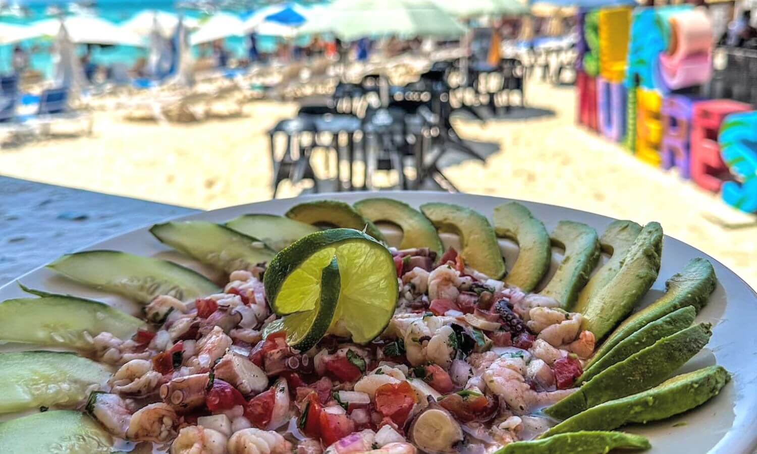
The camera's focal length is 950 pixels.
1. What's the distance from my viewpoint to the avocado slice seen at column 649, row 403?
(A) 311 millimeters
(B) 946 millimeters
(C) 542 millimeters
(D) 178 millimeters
(A)
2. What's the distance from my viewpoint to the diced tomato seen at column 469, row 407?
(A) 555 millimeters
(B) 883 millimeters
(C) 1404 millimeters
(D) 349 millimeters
(D)
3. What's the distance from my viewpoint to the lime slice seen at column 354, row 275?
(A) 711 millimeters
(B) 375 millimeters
(B)
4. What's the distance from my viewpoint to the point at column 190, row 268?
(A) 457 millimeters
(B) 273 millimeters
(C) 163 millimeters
(A)
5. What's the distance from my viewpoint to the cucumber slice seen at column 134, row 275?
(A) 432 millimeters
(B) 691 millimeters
(A)
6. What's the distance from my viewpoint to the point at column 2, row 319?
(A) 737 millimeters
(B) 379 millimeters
(B)
